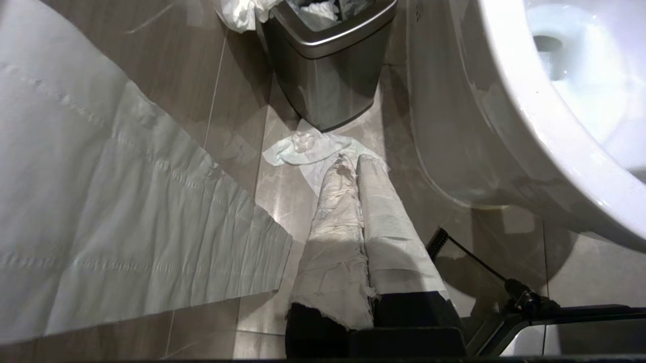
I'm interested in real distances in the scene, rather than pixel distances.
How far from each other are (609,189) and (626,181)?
17mm

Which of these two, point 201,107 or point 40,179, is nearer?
point 40,179

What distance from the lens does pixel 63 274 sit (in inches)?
4.61

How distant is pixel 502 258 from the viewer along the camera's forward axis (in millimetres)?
654

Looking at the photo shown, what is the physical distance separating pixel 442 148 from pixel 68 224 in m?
0.589

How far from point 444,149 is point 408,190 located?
0.131 meters

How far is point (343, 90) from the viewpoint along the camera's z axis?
1.961 feet

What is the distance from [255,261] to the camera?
39.4cm

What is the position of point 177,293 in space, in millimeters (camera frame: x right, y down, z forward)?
(-91, 65, 204)

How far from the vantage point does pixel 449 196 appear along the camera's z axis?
0.688 m

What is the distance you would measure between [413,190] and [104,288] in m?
0.629

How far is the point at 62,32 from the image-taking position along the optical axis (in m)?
0.107

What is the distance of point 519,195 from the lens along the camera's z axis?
40.1 centimetres

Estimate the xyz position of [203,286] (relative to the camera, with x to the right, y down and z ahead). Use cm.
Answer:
(-8.9, 7.2, 24.3)

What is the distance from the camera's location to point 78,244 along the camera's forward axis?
12.3 centimetres

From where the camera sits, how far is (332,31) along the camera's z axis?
0.456 metres

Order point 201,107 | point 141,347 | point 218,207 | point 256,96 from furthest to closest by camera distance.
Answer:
point 256,96 → point 201,107 → point 141,347 → point 218,207

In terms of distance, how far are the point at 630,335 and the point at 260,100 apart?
702mm

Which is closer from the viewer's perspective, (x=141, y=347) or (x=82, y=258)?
(x=82, y=258)

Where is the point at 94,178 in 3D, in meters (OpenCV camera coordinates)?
(-0.090, -0.004, 0.128)

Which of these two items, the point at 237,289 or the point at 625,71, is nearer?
the point at 237,289

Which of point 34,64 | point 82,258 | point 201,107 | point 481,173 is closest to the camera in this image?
point 34,64

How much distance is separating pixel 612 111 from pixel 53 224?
60.7 cm
